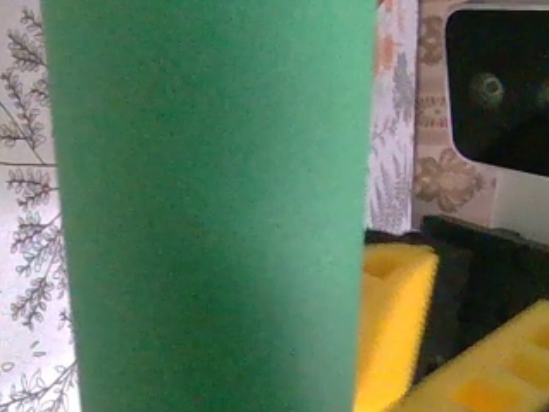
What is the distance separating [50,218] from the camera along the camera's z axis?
0.220 m

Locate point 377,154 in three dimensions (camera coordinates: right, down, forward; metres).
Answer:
(0.083, -0.042, 0.563)

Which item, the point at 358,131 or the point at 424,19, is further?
the point at 424,19

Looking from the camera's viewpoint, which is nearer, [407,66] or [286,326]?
[286,326]

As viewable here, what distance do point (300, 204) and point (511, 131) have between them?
0.140 m

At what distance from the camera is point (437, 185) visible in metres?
0.713

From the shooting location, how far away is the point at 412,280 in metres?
0.165

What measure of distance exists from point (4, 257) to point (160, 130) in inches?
7.06

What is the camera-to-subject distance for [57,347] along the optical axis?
0.743 feet

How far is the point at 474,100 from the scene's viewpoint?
17.6cm

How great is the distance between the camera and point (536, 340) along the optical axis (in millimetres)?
140

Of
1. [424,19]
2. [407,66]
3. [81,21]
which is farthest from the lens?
[424,19]

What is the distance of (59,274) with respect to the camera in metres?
0.226

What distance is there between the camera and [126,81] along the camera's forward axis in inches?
1.64

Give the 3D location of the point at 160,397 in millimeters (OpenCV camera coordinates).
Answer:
(-8, 14, 46)

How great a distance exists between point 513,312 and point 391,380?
38 millimetres

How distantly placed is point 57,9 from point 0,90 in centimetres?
17.1

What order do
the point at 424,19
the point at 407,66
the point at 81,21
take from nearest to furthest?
1. the point at 81,21
2. the point at 407,66
3. the point at 424,19

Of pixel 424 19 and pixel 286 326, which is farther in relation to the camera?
pixel 424 19

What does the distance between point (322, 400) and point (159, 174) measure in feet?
0.070

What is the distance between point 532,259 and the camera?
17.5 cm

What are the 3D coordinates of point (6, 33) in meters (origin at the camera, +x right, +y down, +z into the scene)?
(-0.081, -0.052, 0.198)
